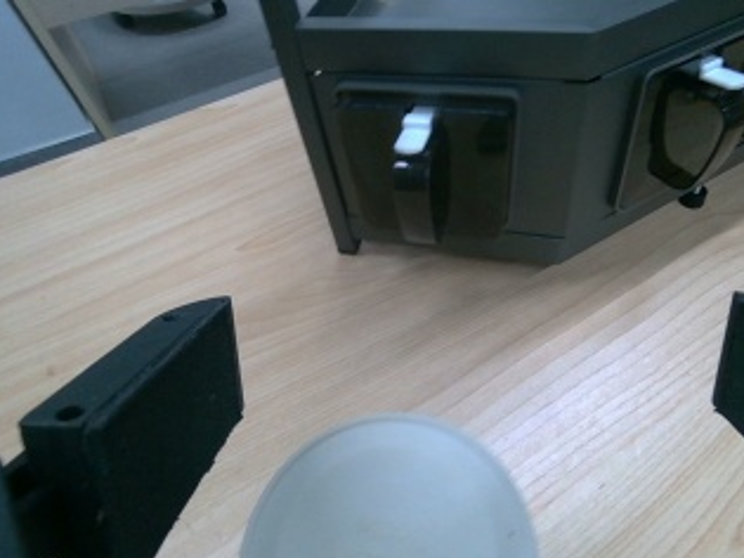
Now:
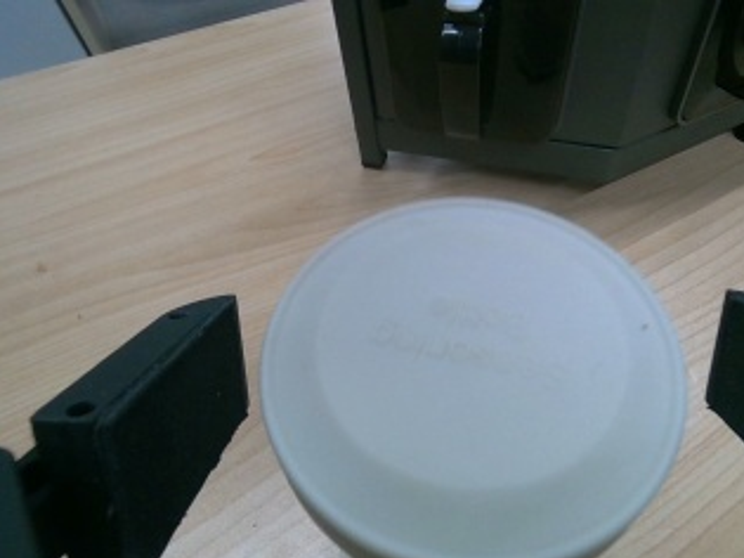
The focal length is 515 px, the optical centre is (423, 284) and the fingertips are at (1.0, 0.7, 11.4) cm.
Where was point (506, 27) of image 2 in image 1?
[451, 152]
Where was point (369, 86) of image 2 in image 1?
[338, 189]
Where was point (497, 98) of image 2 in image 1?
[452, 203]
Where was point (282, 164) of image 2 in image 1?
[264, 254]
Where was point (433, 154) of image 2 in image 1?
[401, 242]
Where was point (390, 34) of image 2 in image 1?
[350, 152]
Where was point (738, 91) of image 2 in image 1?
[669, 179]
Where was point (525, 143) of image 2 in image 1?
[480, 237]
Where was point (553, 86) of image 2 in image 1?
[501, 190]
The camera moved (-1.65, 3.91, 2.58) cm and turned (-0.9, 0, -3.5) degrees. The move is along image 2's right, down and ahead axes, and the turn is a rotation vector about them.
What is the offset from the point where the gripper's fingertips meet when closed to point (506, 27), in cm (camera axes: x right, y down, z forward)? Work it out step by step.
Match in image 1: (451, 152)
Lens distortion: small
With the camera's turn undone = (451, 152) rotated by (0.9, 0, 3.5) degrees = (459, 145)
Parallax in y = 145 - 27 = 118 px
Pixels from centre = 145 - 284 = -139 px
Depth = (focal length * move down - pixels from centre * move ahead) / parallax = (515 * 3.91 - (-139) * 2.58) / 118 = (2013.65 - (-358.62)) / 118 = 2372.27 / 118 = 20.1 cm
Right of the camera = (x - centre x) * depth / focal length = (506 - 423) * 20.1 / 515 = 3.2 cm
Down from the camera = (y - centre y) * depth / focal length = (27 - 284) * 20.1 / 515 = -10.0 cm
Offset = (right, down, depth) - fingertips = (3.2, -10.0, 20.1) - (1.0, 0.7, 11.4) = (2.2, -10.7, 8.7) cm
Would closing now pinch that exact spot? no
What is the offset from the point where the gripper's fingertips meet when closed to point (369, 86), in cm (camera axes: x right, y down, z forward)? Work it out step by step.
Match in image 1: (338, 189)
Lens distortion: small
With the camera's turn undone = (338, 189) rotated by (0.9, 0, 3.5) degrees = (344, 176)
Parallax in y = 176 - 86 = 90 px
Pixels from centre = 176 - 284 = -108 px
Depth = (focal length * move down - pixels from centre * move ahead) / parallax = (515 * 3.91 - (-108) * 2.58) / 90 = (2013.65 - (-278.64)) / 90 = 2292.29 / 90 = 25.5 cm
Right of the camera = (x - centre x) * depth / focal length = (369 - 423) * 25.5 / 515 = -2.7 cm
Down from the camera = (y - centre y) * depth / focal length = (86 - 284) * 25.5 / 515 = -9.8 cm
Offset = (right, down, depth) - fingertips = (-2.7, -9.8, 25.5) - (1.0, 0.7, 11.4) = (-3.7, -10.5, 14.1) cm
Would closing now pinch that exact spot? no
